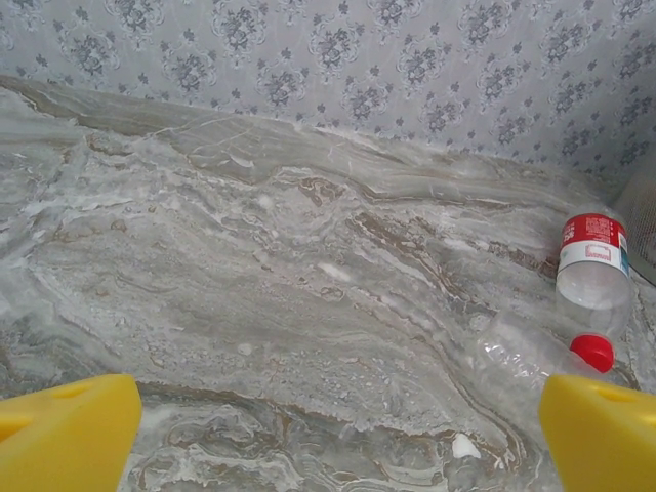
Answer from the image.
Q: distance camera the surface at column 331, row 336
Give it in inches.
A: Roughly 13.1 inches.
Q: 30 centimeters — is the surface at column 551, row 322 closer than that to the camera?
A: nope
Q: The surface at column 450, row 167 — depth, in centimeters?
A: Approximately 55.5 centimeters.
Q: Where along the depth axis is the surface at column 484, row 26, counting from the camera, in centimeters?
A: The depth is 49.1 centimeters.
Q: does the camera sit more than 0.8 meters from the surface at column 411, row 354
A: nope
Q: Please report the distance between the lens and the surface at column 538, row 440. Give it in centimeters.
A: Its depth is about 30.7 centimeters.
